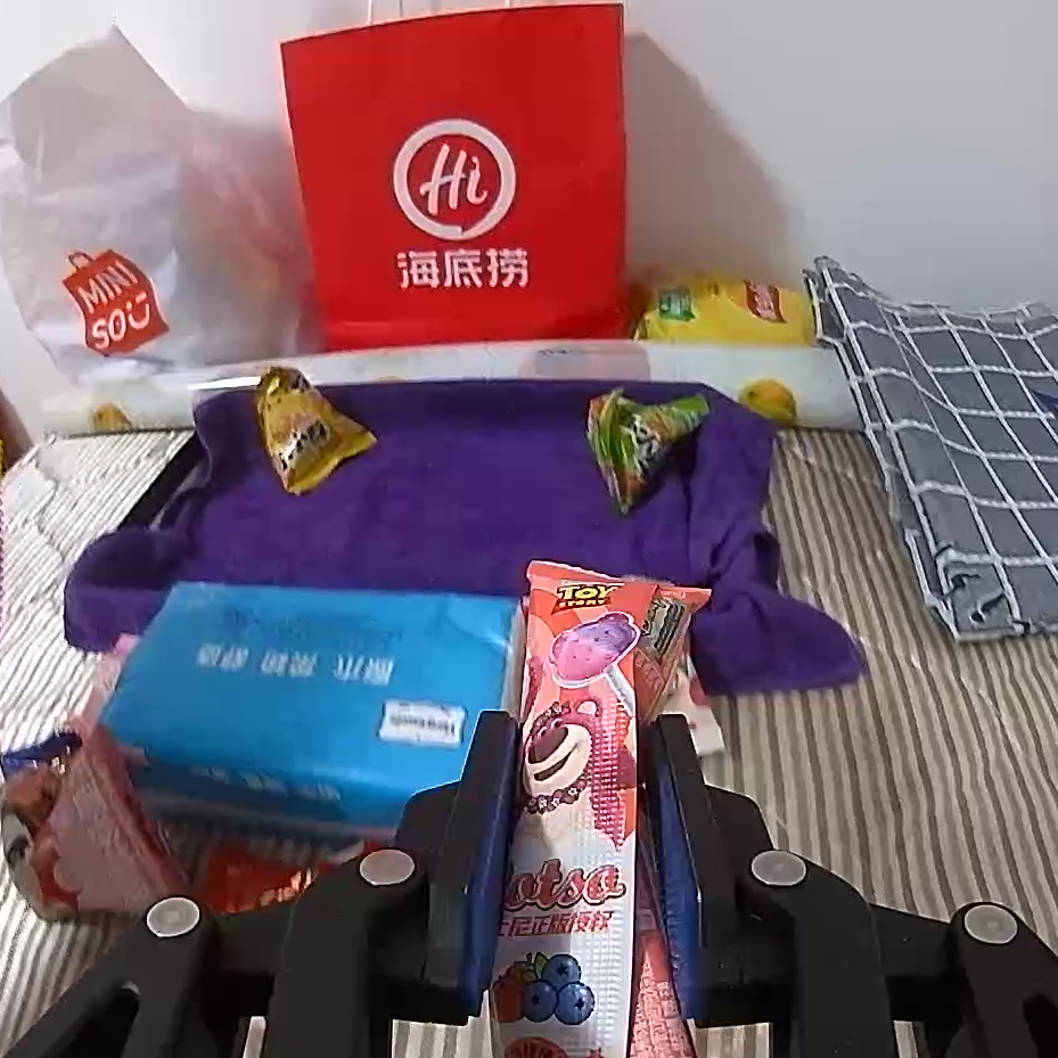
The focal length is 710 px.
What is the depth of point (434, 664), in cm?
22.7
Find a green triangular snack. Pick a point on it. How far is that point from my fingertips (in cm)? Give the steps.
Where the fingertips would meet: at (589, 750), depth: about 12.9 cm
Green triangular snack: at (637, 443), depth: about 36.4 cm
Forward = object depth - fingertip depth = 36.4 - 12.9 = 23.5 cm
Right of the fingertips: about 2.7 cm
Down from the fingertips: about -9.5 cm
Straight-line distance = sqrt(forward^2 + right^2 + down^2) = sqrt(23.5^2 + 2.7^2 + (-9.5)^2) = 25.5 cm
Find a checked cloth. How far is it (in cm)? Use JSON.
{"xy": [1035, 454], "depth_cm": 37.2}
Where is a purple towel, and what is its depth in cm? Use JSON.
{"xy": [454, 500], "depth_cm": 38.8}
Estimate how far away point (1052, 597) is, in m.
0.29
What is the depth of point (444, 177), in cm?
40.2
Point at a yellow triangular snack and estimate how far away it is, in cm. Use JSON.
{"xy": [301, 432], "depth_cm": 39.4}
